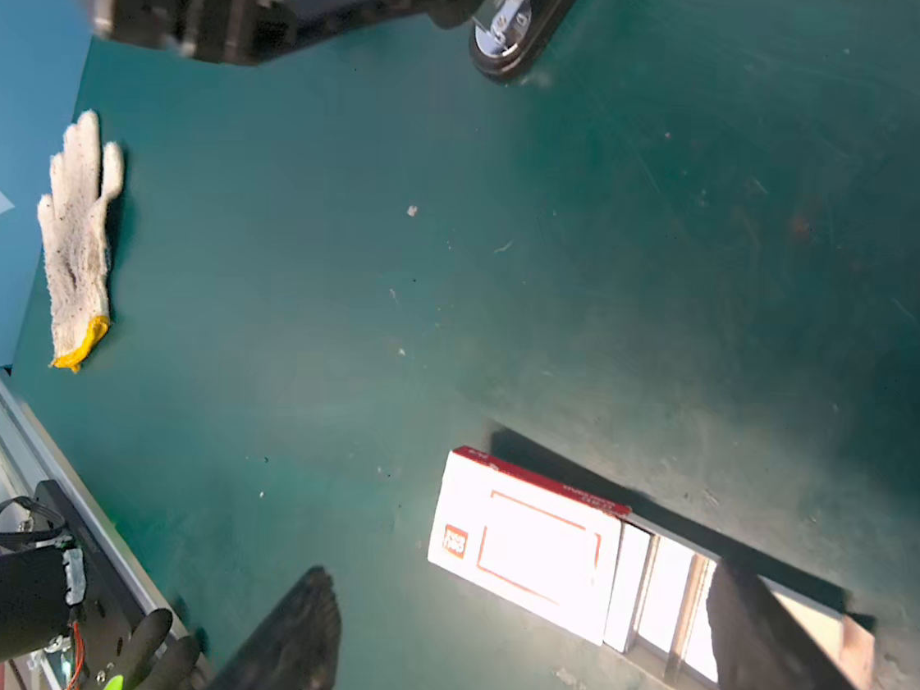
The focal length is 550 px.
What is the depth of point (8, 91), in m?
0.54
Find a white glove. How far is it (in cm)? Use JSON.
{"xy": [83, 171], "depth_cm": 49.3}
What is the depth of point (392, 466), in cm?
25.1
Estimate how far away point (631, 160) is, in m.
0.20
